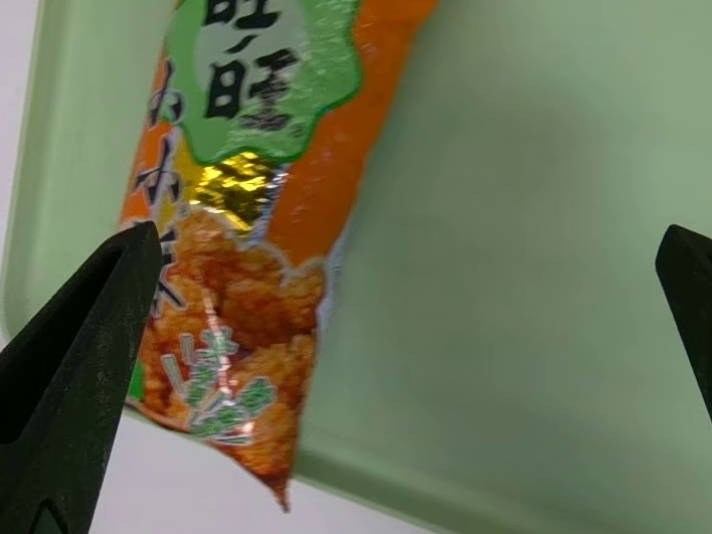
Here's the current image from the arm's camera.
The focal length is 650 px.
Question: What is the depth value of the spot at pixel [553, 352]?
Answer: 22.1 cm.

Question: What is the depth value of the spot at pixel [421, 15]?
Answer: 20.3 cm.

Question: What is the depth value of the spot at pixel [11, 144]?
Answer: 28.6 cm.

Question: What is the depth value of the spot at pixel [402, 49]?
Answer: 20.4 cm.

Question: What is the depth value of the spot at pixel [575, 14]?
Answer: 21.2 cm.

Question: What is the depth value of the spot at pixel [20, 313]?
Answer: 29.0 cm.

